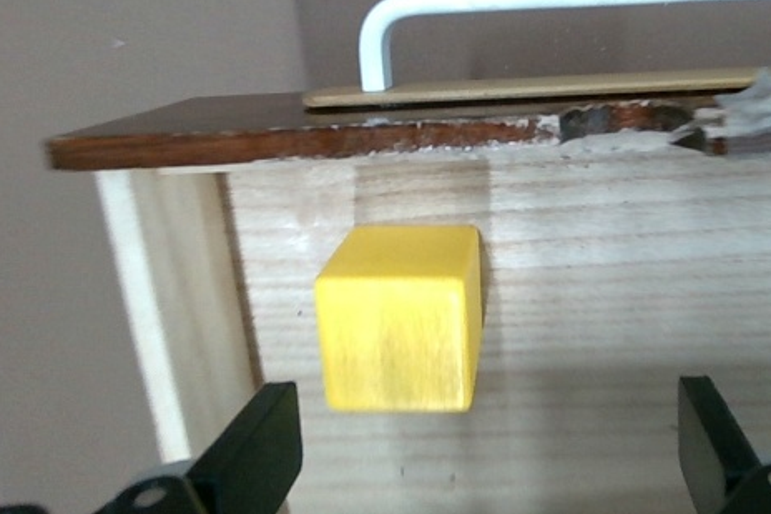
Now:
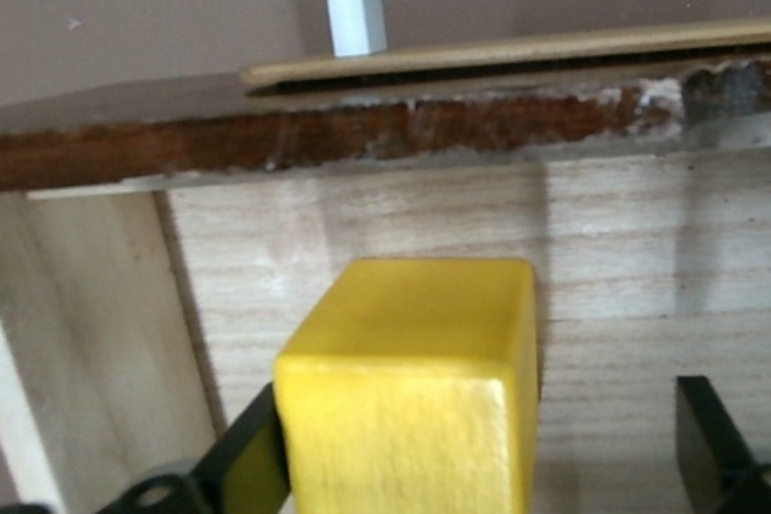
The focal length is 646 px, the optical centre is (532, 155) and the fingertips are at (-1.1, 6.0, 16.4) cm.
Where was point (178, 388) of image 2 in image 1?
[228, 313]
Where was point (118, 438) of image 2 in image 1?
[197, 339]
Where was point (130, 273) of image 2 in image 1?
[203, 230]
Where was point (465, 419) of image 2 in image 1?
[434, 315]
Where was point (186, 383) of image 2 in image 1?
[232, 311]
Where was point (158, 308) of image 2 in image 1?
[218, 256]
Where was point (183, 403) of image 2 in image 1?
[231, 324]
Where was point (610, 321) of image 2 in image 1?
[532, 270]
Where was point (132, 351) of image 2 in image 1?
[205, 282]
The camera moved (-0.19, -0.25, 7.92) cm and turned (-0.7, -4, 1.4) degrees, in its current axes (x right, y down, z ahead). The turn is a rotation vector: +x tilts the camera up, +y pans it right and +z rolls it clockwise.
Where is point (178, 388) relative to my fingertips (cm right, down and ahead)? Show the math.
Same point in image 1: (228, 313)
Lens distortion: small
Without the rotation = (228, 313) rotated by (0.7, 4, -1.4) degrees = (286, 307)
Shift in x = 286 − 178 = 108 px
Pixels from centre = 286 − 532 = -246 px
Depth = (focal length × move right − pixels from centre × move ahead) / shift = (646 × (-0.19) − (-246) × 7.92) / 108 = (-122.74 − (-1948.32)) / 108 = 1825.58 / 108 = 16.9 cm
Right of the camera ≈ -9.4 cm
Down from the camera ≈ 6.2 cm
Offset = (right, down, depth) − fingertips = (-9.4, 6.2, 16.9) − (-1.1, 6.0, 16.4) = (-8.3, 0.2, 0.5) cm
Between the fingers? no
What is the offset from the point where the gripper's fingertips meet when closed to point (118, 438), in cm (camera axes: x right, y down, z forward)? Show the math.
Same point in image 1: (197, 339)
Lens distortion: small
Without the rotation = (197, 339) rotated by (0.7, 4, -1.4) degrees = (258, 332)
Shift in x = 258 − 118 = 140 px
Pixels from centre = 258 − 532 = -274 px
Depth = (focal length × move right − pixels from centre × move ahead) / shift = (646 × (-0.19) − (-274) × 7.92) / 140 = (-122.74 − (-2170.08)) / 140 = 2047.34 / 140 = 14.6 cm
Right of the camera ≈ -9.5 cm
Down from the camera ≈ 6.5 cm
Offset = (right, down, depth) − fingertips = (-9.5, 6.5, 14.6) − (-1.1, 6.0, 16.4) = (-8.4, 0.5, -1.8) cm
Between the fingers? no
